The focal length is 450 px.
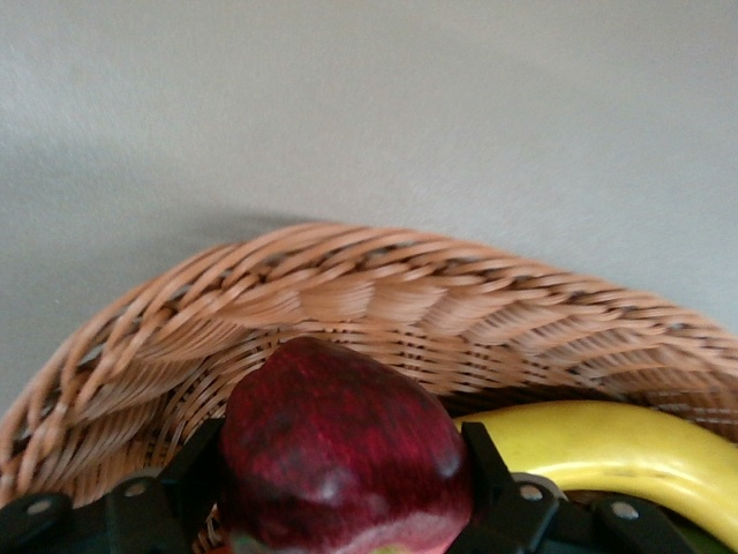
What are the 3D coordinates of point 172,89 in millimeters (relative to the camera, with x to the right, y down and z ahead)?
(-78, -75, 173)

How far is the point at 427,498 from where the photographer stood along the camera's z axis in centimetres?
11.2

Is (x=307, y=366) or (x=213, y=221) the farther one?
(x=213, y=221)

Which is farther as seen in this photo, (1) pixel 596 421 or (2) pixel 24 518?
(1) pixel 596 421

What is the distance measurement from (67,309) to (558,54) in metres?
0.241

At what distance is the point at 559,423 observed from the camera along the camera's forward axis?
0.639 ft

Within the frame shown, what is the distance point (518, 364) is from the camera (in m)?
0.212

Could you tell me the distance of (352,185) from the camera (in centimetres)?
19.5

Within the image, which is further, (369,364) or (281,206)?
(281,206)

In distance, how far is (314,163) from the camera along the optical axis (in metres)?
0.190

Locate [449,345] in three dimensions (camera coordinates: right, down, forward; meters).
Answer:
(0.034, 0.028, 0.200)

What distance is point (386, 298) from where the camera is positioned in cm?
16.3

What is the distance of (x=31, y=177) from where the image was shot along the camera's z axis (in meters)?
0.168

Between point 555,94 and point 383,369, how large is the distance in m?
0.159

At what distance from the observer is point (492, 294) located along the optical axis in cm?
15.5

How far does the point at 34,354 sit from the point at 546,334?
20.7cm

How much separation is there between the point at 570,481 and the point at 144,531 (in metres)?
0.170

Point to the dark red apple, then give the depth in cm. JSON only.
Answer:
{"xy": [341, 456], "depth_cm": 11.3}
